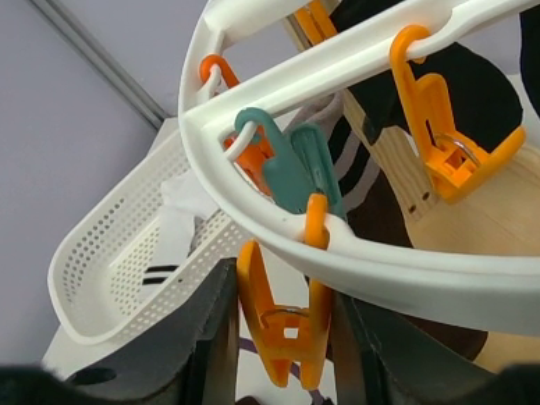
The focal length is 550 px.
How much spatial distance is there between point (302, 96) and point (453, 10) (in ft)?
0.163

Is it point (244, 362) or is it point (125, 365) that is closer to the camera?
point (125, 365)

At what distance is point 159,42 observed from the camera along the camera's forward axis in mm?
888

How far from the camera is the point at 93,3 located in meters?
0.861

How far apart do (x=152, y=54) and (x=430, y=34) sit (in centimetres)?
84.7

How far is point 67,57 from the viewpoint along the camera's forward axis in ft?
3.036

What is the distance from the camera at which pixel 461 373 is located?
0.242 feet

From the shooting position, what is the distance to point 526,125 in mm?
644

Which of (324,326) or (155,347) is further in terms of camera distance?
(324,326)

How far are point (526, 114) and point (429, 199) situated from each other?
6.60 inches

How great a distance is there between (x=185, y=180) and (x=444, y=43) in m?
0.744

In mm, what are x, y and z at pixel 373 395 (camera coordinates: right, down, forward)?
(12, 22, 62)

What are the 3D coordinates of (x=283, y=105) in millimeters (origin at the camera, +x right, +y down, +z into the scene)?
(4, -30, 168)

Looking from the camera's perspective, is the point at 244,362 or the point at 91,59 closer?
the point at 244,362

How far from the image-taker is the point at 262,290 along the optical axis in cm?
14.4

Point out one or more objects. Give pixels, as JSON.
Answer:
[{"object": "orange clip", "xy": [287, 312]}, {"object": "hanger", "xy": [510, 281]}]

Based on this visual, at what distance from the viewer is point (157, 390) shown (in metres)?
0.063

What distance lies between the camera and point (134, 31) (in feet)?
2.905
